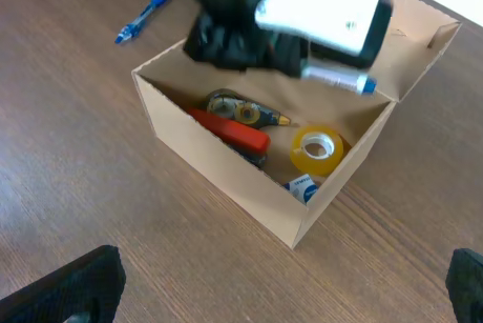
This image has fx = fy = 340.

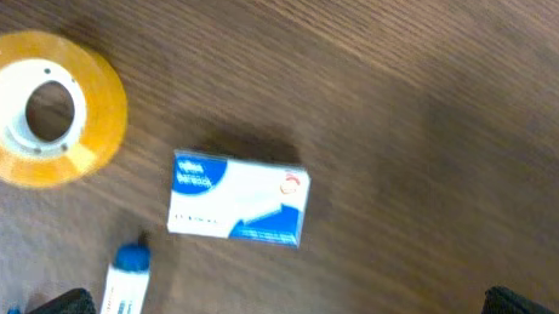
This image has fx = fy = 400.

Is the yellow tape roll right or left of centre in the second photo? left
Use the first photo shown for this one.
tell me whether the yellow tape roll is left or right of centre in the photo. right
